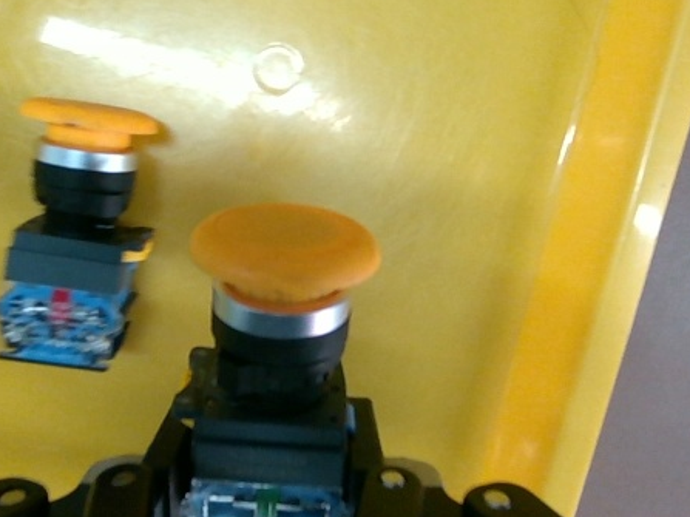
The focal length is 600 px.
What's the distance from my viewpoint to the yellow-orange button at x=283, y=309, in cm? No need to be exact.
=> Approximately 12 centimetres.
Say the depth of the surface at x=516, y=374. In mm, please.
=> Looks like 230 millimetres.
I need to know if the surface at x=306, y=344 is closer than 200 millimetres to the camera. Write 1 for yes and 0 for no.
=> 1
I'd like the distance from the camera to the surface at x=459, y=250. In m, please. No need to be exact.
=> Close to 0.22 metres.
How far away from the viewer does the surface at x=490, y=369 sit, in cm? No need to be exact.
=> It's about 23 centimetres away.
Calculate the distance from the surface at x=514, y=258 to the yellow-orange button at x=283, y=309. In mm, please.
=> About 129 millimetres apart.
